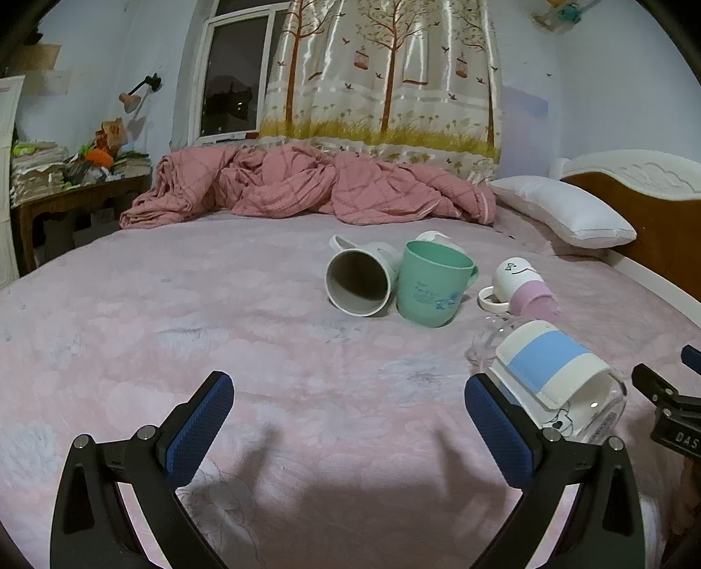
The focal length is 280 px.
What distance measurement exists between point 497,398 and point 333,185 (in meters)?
0.998

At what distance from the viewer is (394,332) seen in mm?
289

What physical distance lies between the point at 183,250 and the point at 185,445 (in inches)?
22.40

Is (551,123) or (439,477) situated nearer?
(439,477)

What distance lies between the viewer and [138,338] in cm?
22.3

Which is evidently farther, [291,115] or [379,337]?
[291,115]

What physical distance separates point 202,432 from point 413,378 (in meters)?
0.182

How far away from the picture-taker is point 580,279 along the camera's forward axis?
0.535m

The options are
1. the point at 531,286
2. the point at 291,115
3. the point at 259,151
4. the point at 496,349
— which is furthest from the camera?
the point at 291,115

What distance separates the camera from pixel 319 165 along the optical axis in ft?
3.537

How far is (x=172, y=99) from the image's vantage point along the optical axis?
3.472 feet

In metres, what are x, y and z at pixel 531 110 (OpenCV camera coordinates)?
(0.993, -0.969, 1.035)

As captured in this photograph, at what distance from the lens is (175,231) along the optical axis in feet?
2.197

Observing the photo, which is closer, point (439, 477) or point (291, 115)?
point (439, 477)

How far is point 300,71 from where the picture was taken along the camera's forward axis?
1020 millimetres

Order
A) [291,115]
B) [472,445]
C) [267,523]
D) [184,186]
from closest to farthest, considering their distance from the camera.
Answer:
[267,523], [472,445], [184,186], [291,115]

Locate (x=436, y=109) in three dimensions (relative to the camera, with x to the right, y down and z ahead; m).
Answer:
(0.393, -0.804, 1.022)

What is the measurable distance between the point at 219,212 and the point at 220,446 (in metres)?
1.011

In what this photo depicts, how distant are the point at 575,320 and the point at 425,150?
3.478ft

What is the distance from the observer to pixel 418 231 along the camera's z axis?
811 millimetres

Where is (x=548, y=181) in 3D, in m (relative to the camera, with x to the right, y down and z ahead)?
(0.765, -0.408, 0.802)

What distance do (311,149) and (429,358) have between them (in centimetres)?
106.6

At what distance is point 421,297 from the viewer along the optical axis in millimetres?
308
